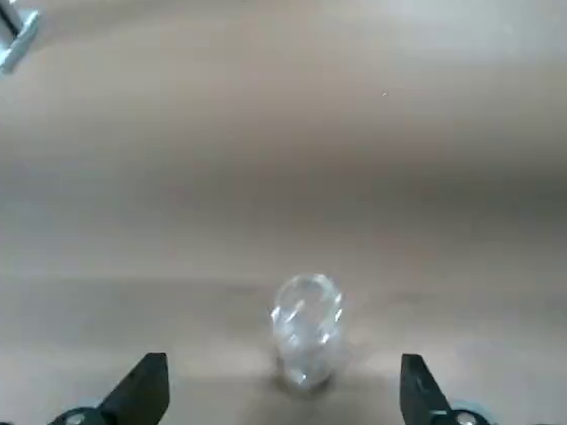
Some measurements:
width check, the sample vial located at (x=307, y=330) vs 3 in: is it wider
Return a boolean.
Answer:
False
What's the depth to the sample vial located at (x=307, y=330)? Tell me briefly.
Answer:
The camera is separated from the sample vial located at (x=307, y=330) by 8 in.
